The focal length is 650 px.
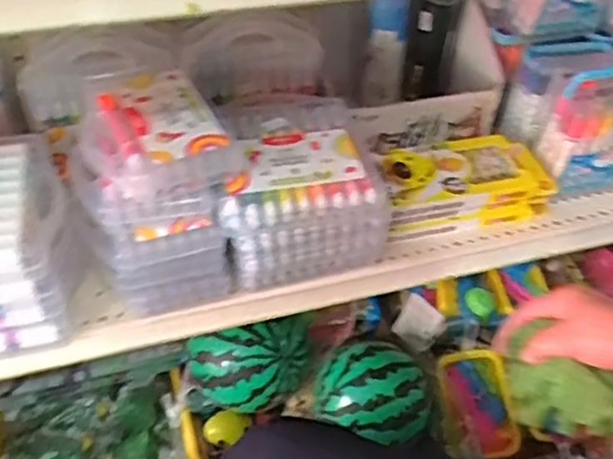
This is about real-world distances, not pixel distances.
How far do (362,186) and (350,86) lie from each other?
291 millimetres

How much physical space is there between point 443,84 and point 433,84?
0.042 feet

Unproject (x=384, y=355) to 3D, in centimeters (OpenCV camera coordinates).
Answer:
(10.1, 16.4, 84.6)

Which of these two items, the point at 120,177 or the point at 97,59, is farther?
the point at 97,59

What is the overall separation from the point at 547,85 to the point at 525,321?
29.1 cm

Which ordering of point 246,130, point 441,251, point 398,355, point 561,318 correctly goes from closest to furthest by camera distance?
point 561,318
point 246,130
point 441,251
point 398,355

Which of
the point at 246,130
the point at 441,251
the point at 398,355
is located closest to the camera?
the point at 246,130

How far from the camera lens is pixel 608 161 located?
27.61 inches

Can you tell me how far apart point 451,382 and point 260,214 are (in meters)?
0.478

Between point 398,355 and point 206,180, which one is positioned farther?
point 398,355

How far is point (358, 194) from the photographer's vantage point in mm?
566

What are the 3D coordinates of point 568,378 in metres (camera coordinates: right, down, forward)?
(0.203, 0.116, 0.504)

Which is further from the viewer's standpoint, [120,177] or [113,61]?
[113,61]

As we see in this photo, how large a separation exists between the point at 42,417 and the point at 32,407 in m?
0.022

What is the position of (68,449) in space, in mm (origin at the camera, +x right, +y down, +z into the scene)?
(-325, 301, 888)

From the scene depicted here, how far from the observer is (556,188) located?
2.285ft

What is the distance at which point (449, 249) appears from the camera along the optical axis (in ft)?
2.242

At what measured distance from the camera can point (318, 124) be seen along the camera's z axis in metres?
0.640

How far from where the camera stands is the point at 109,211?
0.543 metres

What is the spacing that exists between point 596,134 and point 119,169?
18.66 inches

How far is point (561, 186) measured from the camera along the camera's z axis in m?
0.700

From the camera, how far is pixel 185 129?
22.16 inches

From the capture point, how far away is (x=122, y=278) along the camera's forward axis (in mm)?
559
